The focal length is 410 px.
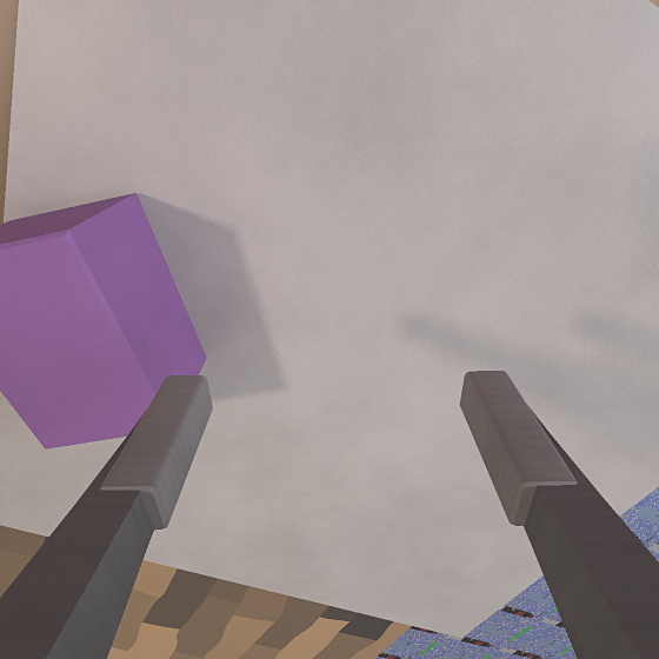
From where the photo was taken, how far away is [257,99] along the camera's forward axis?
0.131 meters

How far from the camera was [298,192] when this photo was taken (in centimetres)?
14.5

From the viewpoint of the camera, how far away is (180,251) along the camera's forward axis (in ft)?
0.512

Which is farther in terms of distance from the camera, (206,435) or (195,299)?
(206,435)

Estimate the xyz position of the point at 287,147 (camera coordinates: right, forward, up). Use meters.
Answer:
(-0.014, 0.138, 0.061)

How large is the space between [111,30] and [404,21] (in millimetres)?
86

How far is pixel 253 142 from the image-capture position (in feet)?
0.449

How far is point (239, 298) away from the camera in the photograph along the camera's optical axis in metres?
0.166

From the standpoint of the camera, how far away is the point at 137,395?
0.436ft

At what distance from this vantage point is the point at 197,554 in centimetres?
25.5

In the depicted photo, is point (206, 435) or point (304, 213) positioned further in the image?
point (206, 435)

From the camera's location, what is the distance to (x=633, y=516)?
1.197m

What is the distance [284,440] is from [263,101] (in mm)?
148

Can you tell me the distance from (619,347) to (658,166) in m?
0.075

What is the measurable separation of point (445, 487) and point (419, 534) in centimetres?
4.3

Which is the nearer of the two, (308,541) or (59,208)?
(59,208)

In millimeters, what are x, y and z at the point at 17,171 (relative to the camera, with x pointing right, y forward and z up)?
(-107, 141, 54)
